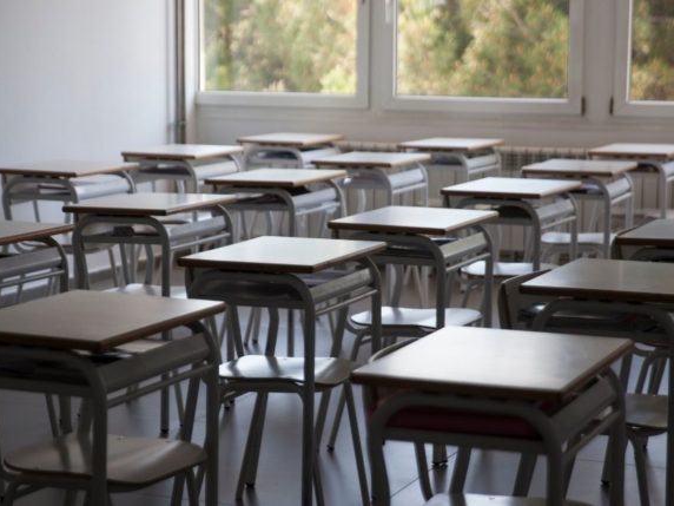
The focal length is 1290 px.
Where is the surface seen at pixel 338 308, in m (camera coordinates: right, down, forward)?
(0.01, 0.16, 3.73)

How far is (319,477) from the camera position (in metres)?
3.78

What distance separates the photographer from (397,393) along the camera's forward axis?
219 centimetres

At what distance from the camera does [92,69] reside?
796 centimetres

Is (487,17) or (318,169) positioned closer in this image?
(318,169)

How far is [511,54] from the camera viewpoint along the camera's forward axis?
8.40 meters

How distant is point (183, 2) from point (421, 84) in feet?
5.84

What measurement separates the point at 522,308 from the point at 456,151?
4440mm

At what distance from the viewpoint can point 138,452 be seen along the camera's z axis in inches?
111

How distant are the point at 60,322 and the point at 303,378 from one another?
1.04 m

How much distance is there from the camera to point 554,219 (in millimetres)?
5625

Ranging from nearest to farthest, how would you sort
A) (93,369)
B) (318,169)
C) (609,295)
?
(93,369) < (609,295) < (318,169)

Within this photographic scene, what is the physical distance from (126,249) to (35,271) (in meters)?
2.21

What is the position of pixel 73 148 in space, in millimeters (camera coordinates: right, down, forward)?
(-1601, -638, 7781)

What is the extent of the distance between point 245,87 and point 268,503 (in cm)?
567

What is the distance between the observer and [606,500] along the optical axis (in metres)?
3.89

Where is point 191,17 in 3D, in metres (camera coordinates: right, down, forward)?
(-1.03, -1.67, 9.11)

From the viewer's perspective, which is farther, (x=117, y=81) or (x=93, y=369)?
(x=117, y=81)

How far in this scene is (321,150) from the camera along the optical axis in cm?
809

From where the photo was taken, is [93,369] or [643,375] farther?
[643,375]

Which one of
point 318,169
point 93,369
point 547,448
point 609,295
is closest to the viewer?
point 547,448

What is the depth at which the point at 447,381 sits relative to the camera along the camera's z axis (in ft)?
7.00

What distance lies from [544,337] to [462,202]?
2793 millimetres
